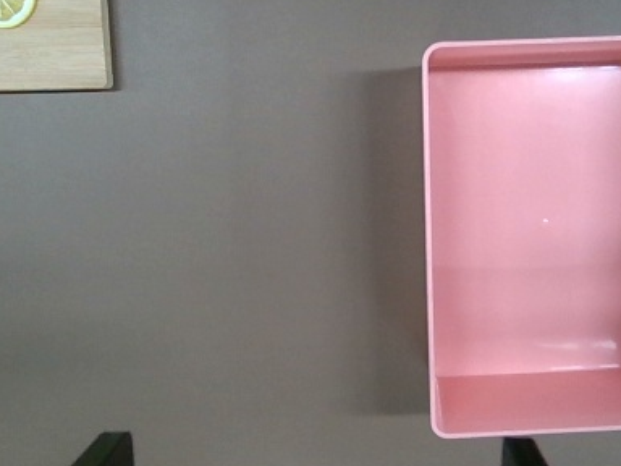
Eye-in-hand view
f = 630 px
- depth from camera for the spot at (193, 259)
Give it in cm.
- 61.0 centimeters
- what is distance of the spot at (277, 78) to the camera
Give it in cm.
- 57.2 centimeters
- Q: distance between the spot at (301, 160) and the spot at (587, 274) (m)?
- 0.295 meters
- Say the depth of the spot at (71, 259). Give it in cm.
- 61.8 centimeters
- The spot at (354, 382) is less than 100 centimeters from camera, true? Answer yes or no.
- yes
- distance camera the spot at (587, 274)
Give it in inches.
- 23.0 inches
